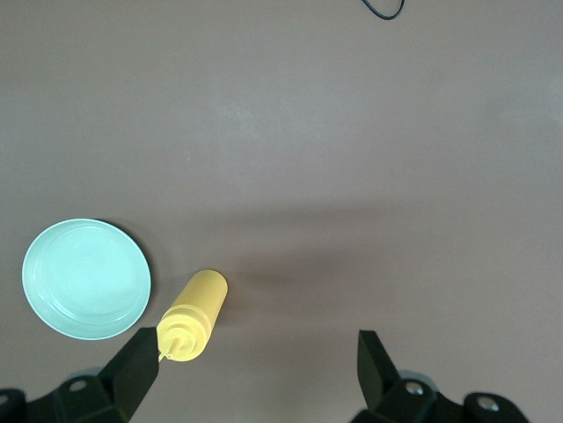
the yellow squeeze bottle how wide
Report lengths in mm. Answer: It's about 58 mm across.
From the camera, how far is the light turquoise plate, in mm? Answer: Looks like 552 mm.
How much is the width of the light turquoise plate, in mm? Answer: About 196 mm, judging by the image.
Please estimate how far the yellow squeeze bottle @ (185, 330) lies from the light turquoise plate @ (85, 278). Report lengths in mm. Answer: Roughly 266 mm in a straight line.
